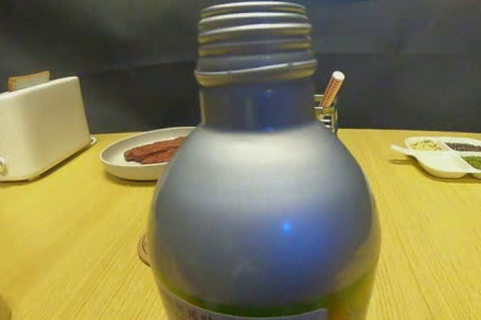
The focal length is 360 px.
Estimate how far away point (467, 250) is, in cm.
28.1
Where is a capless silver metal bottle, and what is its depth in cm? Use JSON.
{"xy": [264, 218], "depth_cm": 7.5}
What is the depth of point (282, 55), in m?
0.07
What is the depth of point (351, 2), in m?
0.66
